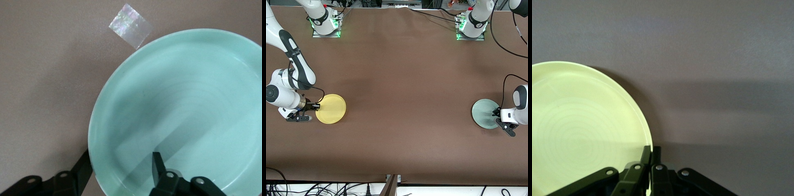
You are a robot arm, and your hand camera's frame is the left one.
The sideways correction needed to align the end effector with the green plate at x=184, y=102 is 60 millimetres right.
